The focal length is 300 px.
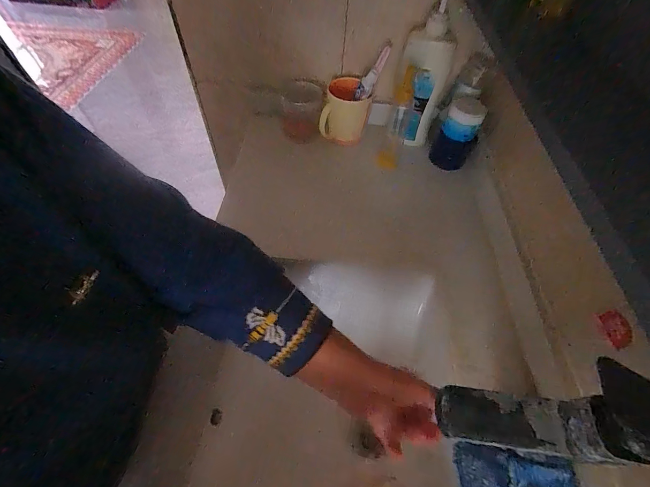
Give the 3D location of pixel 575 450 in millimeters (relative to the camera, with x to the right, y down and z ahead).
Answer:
(201, 166, 244)

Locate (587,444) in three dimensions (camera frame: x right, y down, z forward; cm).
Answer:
(20.9, 16.0, 24.2)

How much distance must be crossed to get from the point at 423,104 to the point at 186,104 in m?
0.524

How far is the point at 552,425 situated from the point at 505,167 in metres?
0.418

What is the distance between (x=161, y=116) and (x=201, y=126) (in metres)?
0.110

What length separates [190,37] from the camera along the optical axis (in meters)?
0.574

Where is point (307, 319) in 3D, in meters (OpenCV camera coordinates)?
(-0.018, 0.077, 0.307)

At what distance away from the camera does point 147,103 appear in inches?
29.25

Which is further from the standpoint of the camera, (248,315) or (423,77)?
(423,77)

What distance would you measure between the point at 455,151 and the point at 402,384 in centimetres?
45.1

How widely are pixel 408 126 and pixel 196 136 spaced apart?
509 millimetres

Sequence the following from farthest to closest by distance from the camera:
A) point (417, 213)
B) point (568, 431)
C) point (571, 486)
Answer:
1. point (417, 213)
2. point (571, 486)
3. point (568, 431)

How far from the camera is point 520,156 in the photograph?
1.692 ft

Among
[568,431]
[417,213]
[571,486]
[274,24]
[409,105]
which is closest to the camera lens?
[568,431]

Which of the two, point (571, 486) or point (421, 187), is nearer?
point (571, 486)

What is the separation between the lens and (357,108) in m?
0.546

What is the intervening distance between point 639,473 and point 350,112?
0.581 m

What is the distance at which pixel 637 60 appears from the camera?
37.3 cm

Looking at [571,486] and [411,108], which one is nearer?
[571,486]

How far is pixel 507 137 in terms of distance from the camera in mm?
521

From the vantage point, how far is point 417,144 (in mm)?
623

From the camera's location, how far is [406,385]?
0.306m

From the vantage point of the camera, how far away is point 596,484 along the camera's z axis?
0.292m
